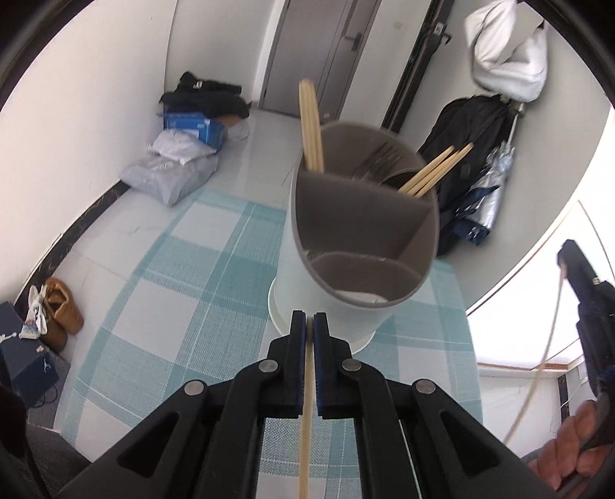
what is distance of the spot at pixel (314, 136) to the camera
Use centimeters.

16.0 centimeters

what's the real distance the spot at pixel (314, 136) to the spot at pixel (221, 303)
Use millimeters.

188 millimeters

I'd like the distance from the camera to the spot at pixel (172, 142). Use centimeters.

92.0 centimeters

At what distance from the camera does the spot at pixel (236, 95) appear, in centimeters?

111.9 centimeters

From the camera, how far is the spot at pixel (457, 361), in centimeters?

25.7 centimeters

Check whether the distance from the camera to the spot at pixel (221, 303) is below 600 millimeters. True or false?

true

